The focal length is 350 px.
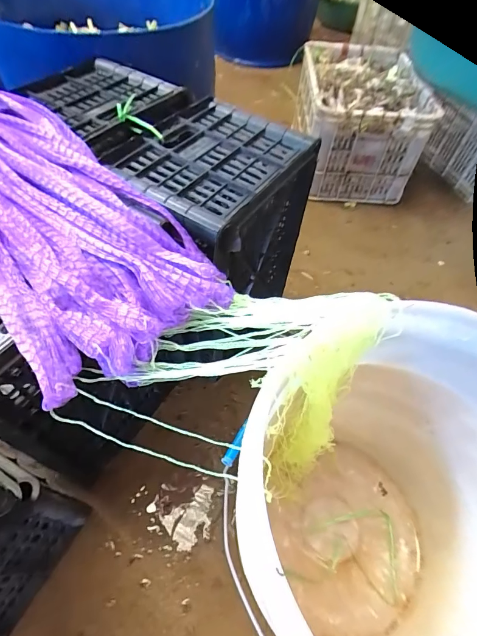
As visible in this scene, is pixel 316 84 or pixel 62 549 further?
pixel 316 84

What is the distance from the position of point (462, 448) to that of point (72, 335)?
1.508ft

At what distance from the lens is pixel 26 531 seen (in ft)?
1.534

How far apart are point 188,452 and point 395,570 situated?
1.275 ft

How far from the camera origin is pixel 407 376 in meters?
0.400

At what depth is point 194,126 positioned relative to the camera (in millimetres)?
553

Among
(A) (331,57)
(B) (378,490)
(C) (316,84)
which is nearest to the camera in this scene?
(B) (378,490)

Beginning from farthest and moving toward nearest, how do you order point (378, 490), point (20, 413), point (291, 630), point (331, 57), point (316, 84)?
point (331, 57), point (316, 84), point (378, 490), point (20, 413), point (291, 630)

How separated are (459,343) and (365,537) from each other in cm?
35.4

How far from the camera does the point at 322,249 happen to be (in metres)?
1.054

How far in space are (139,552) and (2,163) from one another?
615mm

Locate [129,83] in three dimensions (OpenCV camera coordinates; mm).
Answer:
(-199, -426, 642)

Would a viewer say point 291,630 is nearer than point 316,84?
Yes

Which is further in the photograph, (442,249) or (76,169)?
(442,249)

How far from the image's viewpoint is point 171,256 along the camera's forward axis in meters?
0.376

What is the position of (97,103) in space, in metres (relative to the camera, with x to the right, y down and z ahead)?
(-0.242, -0.368, 0.606)

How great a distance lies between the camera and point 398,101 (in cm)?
104.5

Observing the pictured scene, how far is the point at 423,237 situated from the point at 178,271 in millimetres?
948

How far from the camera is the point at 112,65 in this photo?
2.271 feet

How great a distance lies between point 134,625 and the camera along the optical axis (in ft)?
1.784

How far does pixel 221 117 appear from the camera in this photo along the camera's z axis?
1.890ft

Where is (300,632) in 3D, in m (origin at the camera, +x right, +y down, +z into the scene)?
(0.040, 0.203, 0.228)

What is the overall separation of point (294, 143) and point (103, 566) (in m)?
0.753
